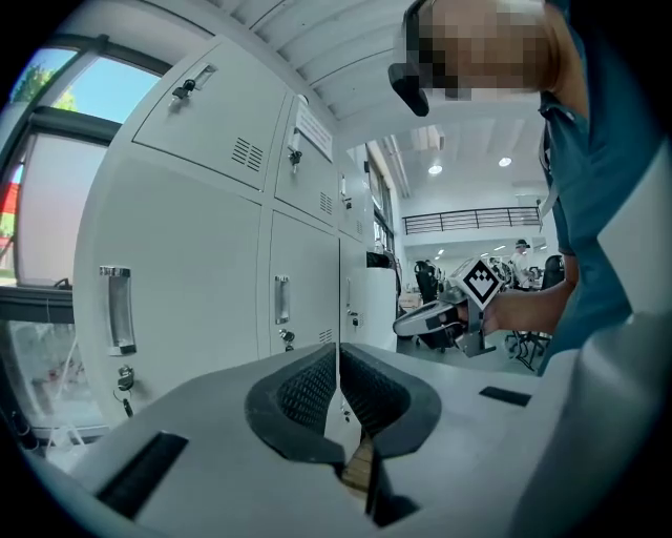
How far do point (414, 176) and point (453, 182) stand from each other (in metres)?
1.556

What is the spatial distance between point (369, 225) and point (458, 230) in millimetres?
6287

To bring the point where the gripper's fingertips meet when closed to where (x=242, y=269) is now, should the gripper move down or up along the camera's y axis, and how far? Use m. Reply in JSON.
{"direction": "up", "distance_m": 0.052}

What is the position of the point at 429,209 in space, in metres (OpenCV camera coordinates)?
(3.707, -2.342, 5.527)

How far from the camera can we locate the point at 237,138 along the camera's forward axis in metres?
0.246

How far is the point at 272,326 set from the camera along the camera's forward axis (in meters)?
0.324

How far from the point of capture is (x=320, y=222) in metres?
0.501

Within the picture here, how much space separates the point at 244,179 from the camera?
27.1cm

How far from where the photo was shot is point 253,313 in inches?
11.28

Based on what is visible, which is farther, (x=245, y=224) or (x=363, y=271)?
(x=363, y=271)

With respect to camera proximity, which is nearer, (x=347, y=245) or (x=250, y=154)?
(x=250, y=154)

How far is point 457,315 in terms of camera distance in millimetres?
222

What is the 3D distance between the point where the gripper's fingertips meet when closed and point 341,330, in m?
0.503

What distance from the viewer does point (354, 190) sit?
2.511 ft

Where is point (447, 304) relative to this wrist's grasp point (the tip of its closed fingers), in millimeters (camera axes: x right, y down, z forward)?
(185, 8, 128)

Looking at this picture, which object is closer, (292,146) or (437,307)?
(437,307)

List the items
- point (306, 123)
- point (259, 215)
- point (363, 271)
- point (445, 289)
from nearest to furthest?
1. point (445, 289)
2. point (259, 215)
3. point (306, 123)
4. point (363, 271)

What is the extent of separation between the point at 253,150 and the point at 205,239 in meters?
0.229

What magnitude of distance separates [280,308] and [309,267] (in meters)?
0.144

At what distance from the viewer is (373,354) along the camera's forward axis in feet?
0.284

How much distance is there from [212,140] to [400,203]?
691.9 cm

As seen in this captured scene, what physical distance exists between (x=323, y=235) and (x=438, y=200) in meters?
6.790

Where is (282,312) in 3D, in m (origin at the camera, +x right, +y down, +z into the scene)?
(-0.124, 0.102, 0.353)

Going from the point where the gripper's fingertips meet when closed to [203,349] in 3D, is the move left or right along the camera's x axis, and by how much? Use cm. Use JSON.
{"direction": "left", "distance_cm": 22.0}

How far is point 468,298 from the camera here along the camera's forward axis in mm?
201

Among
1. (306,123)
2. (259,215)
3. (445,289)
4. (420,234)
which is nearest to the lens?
(445,289)

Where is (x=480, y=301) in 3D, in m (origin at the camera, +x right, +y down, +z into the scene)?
(0.223, 0.050, 0.193)
